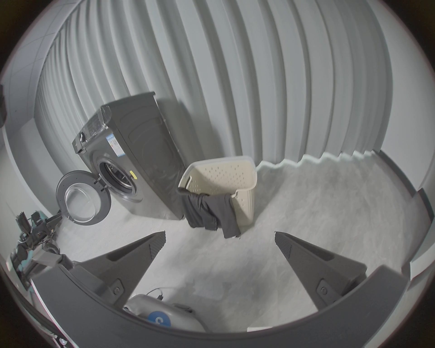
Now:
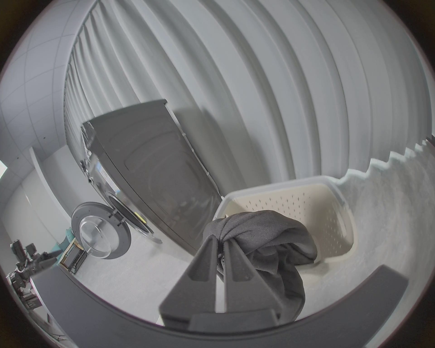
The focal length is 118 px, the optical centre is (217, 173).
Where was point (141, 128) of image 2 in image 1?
[138, 113]
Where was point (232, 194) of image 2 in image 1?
[194, 163]
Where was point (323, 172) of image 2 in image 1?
[263, 158]
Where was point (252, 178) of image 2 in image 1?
[211, 157]
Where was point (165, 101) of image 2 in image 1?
[154, 93]
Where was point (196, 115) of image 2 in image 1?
[174, 105]
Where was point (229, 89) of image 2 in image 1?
[202, 90]
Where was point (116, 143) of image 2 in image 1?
[124, 123]
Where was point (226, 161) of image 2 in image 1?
[193, 142]
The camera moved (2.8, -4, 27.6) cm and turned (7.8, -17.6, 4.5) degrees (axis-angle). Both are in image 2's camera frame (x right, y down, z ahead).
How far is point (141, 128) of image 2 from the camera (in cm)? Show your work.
Same point in image 1: (138, 113)
Lens distortion: too large to triangulate
Depth ≈ 38.4 cm
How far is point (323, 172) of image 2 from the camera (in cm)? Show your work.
Same point in image 1: (263, 158)
Lens distortion: too large to triangulate
Depth ≈ 60.0 cm
